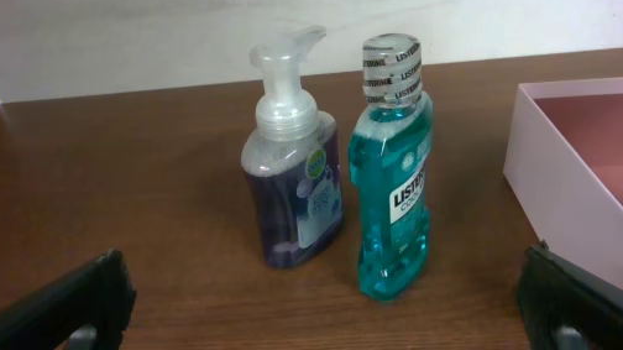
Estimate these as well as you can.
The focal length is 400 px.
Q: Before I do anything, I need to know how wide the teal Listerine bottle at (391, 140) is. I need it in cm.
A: 4.4 cm
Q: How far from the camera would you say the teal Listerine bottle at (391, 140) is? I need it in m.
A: 0.211 m
